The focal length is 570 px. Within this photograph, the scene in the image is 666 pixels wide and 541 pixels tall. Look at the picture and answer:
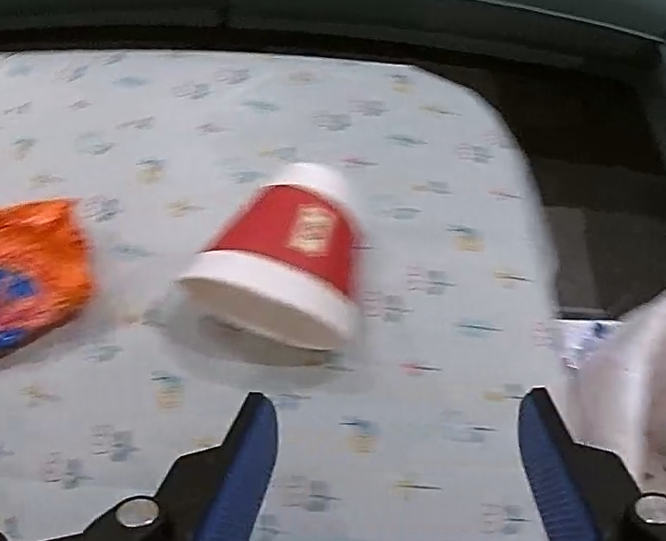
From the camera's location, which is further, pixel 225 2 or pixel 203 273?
pixel 225 2

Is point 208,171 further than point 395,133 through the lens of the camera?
No

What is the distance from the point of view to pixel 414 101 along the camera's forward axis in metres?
0.389

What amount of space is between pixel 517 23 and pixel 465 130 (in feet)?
1.537

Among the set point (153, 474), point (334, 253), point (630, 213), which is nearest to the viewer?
point (153, 474)

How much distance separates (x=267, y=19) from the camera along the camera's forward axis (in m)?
0.764

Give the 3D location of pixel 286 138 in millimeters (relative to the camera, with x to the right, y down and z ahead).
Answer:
(-31, -85, 360)

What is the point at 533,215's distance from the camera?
1.159 feet

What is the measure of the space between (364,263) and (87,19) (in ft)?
2.161

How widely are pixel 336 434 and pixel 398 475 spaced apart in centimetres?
3.6

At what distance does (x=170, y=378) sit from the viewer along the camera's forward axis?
0.277 meters

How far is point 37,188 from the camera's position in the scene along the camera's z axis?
0.321 m

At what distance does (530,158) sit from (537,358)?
769 millimetres

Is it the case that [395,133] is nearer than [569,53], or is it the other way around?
[395,133]

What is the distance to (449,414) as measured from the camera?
0.282m

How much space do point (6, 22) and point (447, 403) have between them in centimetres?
81.2

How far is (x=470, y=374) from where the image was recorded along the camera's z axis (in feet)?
0.963

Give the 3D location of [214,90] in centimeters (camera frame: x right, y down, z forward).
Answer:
(-8.4, -12.3, 37.4)

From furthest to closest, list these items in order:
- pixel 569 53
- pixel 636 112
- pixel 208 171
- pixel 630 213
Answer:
pixel 636 112 > pixel 630 213 > pixel 569 53 > pixel 208 171

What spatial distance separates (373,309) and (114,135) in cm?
20.3

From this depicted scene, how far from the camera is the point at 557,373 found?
298mm

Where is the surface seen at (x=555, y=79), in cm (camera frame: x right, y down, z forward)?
(46.7, -40.8, 109.4)

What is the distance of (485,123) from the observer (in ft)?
1.277
